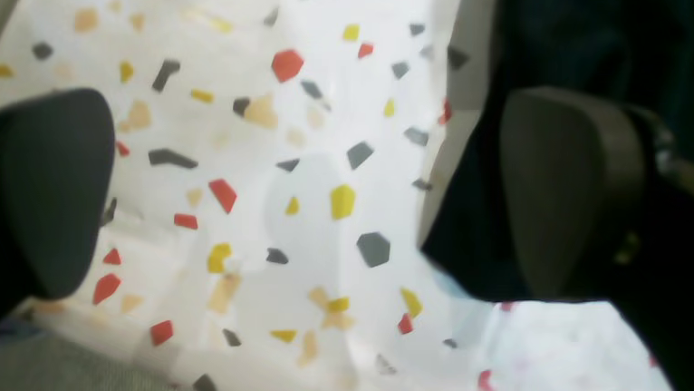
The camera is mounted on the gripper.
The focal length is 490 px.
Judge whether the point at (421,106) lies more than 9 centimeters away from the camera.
yes

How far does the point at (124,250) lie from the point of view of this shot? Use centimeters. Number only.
19.1

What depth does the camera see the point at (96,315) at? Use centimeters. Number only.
18.5

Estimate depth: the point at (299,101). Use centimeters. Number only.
19.8

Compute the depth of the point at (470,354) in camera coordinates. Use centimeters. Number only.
21.0

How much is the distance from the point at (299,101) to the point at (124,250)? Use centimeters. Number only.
9.1

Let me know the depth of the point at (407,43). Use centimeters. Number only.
20.0

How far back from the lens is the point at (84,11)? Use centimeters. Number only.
18.3

